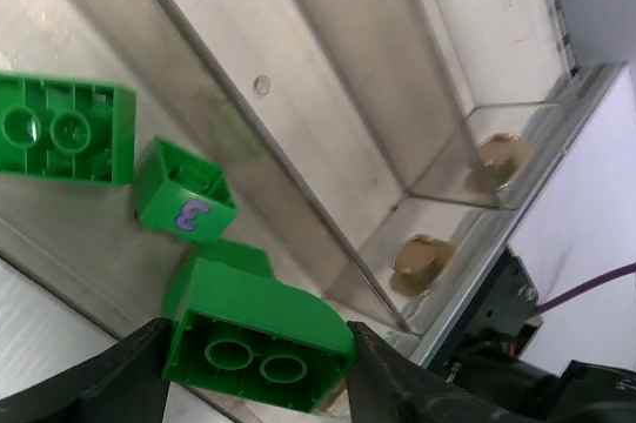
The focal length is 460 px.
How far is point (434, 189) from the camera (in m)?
0.267
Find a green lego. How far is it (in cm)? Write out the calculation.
Position in the image: (57, 128)
Edge pixels: (43, 179), (54, 77)
Size in pixels = sqrt((54 - 43)**2 + (179 - 77)**2) = 103 px
Actual size ~ 3.2 cm
Distance from the camera = focal length * actual size / size in pixels = 460 * 3.2 / 103 = 14.3 cm
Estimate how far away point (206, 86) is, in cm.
19.3
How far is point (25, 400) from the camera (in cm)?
8.2
